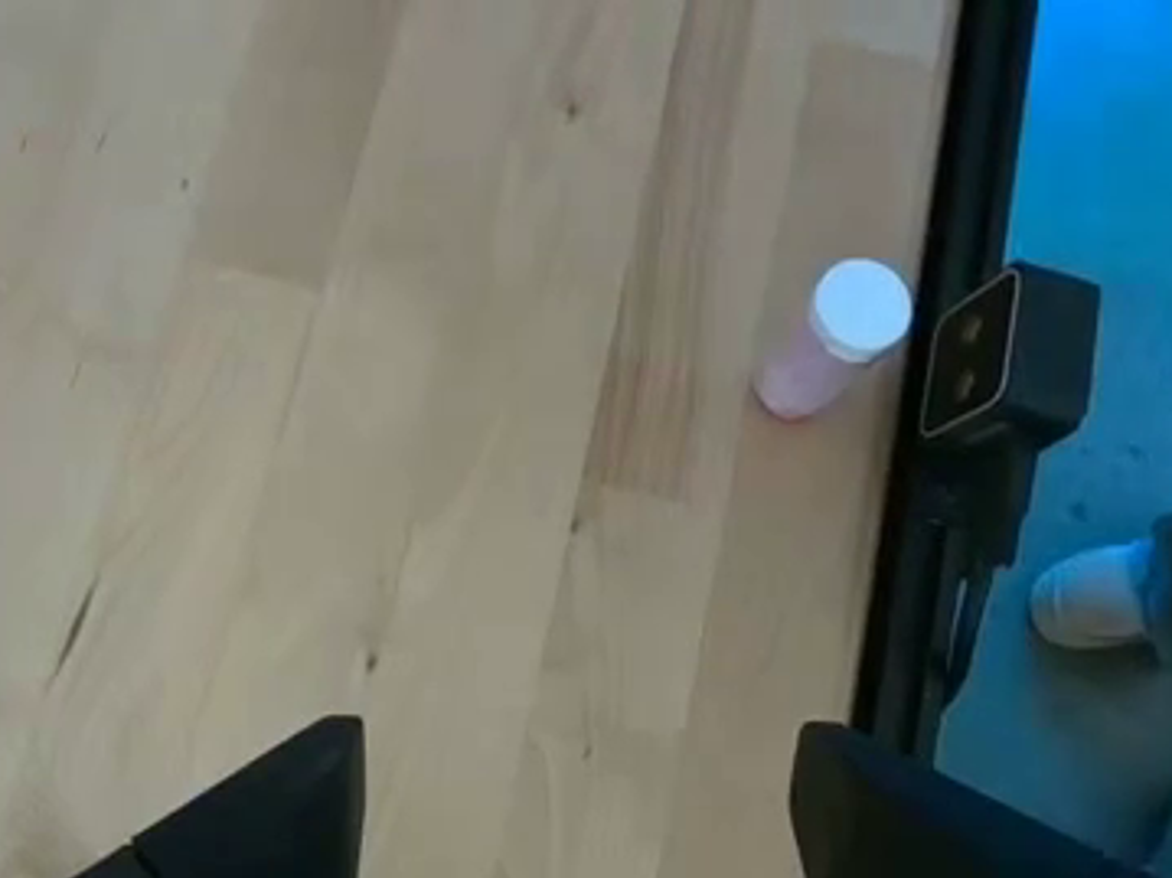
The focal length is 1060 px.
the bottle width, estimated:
2.1 cm
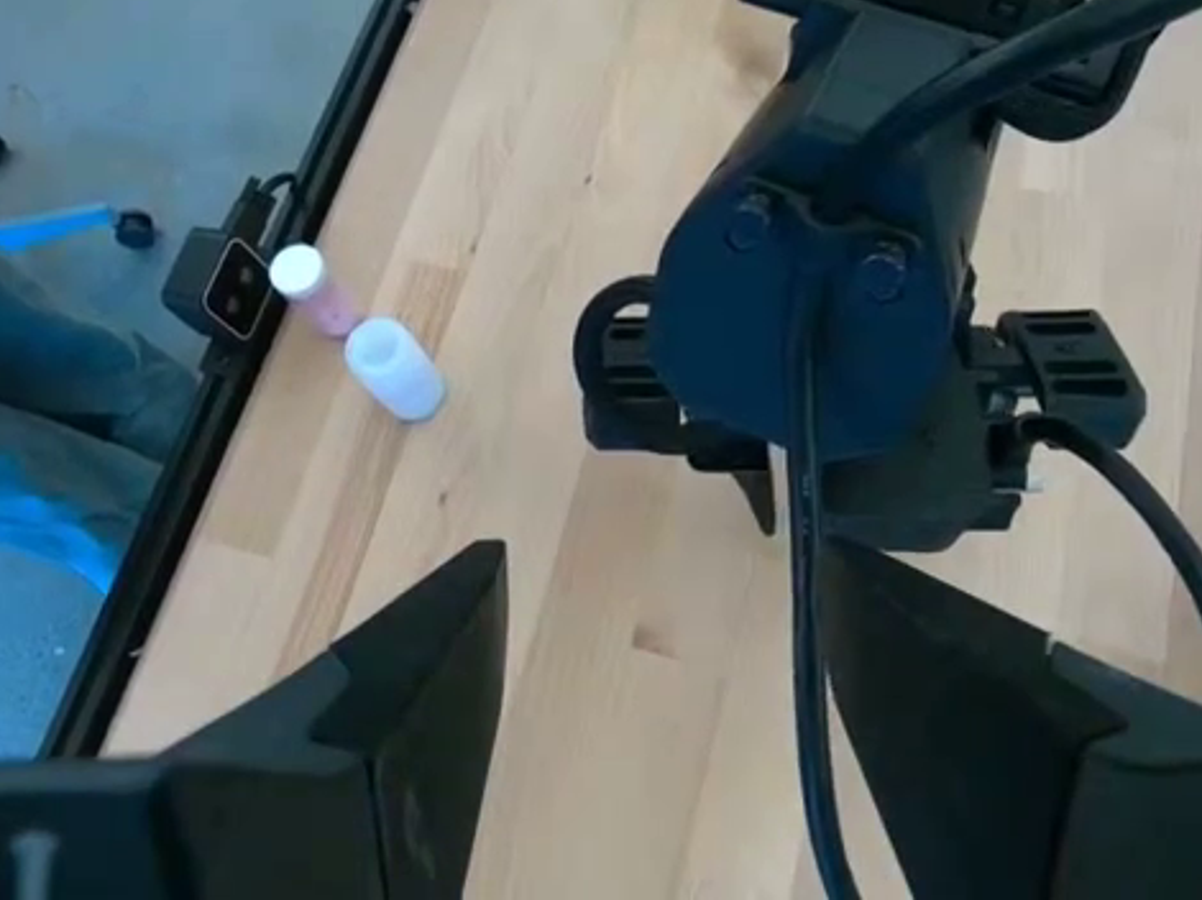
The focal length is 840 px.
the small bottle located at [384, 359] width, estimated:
3.3 cm
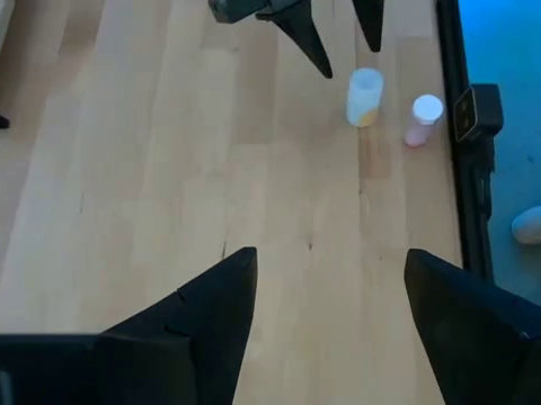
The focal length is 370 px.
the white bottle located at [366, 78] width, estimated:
3.0 cm
